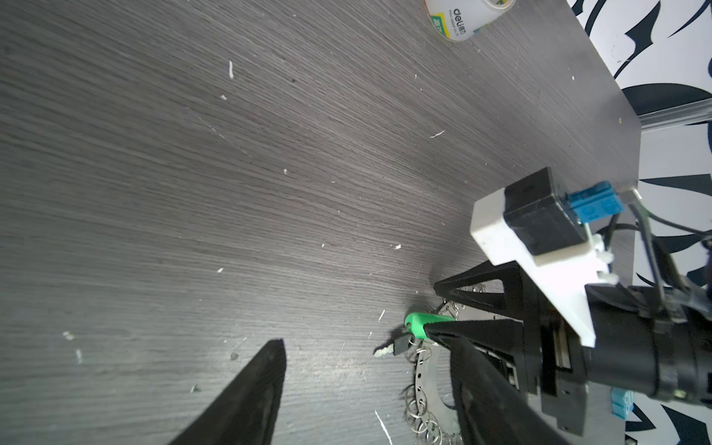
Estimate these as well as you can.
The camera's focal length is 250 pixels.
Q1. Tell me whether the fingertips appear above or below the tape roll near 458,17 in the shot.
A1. below

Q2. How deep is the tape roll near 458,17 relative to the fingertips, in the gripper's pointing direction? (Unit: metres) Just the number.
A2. 0.229

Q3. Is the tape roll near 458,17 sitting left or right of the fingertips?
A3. right

